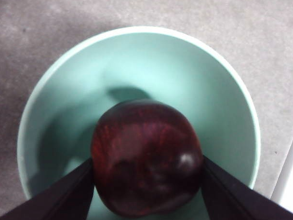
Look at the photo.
Q: Estimate how far from the lens pixel (10, 161) is. A rough figure will do.
A: The camera sees pixel (10, 161) at a depth of 152 millimetres.
Q: In the actual world, the teal bowl located at (135, 33) is how far from the dark maroon plum located at (147, 158)? A rough figure will do.
A: The distance from the teal bowl located at (135, 33) to the dark maroon plum located at (147, 158) is 61 millimetres.
Q: the depth at the teal bowl located at (135, 33)? A rough figure will do.
A: Measured from the camera, the teal bowl located at (135, 33) is 109 millimetres away.
Q: depth of the dark maroon plum located at (147, 158)
A rough figure will do.
A: Along the camera's viewing axis, the dark maroon plum located at (147, 158) is 96 millimetres out.
Q: If you stretched a string from pixel (162, 193) straight to pixel (205, 100), how long would it be? A rough figure will do.
A: From pixel (162, 193) to pixel (205, 100) it is 68 millimetres.
Q: From the viewpoint of this shot, is pixel (173, 68) under 200 millimetres away? True or false?
A: true
